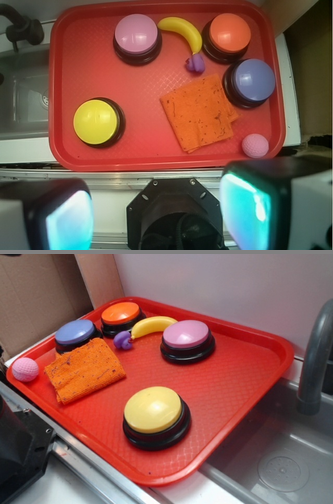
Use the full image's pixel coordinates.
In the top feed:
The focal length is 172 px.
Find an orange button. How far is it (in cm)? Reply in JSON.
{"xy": [226, 35], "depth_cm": 27.9}
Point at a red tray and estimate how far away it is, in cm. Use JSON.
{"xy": [83, 73], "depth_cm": 30.9}
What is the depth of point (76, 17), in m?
0.310
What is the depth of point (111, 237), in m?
0.295
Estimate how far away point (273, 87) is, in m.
0.279
